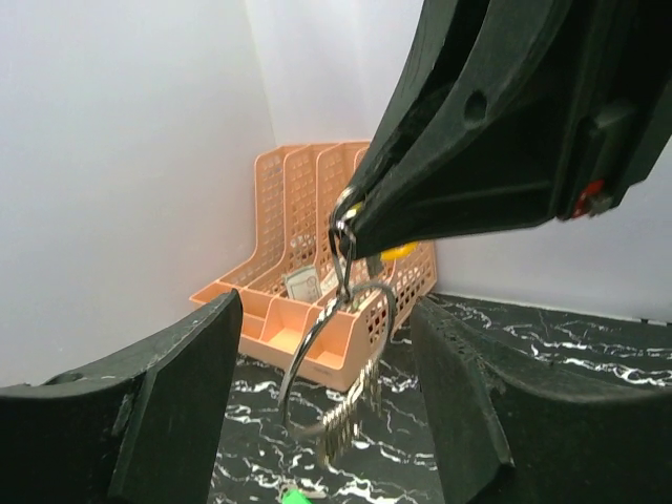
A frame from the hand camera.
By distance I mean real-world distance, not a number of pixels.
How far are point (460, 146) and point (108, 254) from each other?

approximately 63.8 cm

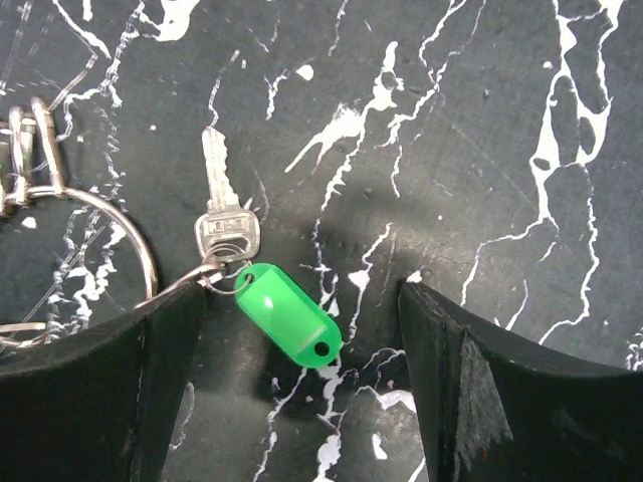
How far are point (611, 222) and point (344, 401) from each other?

approximately 12.4 cm

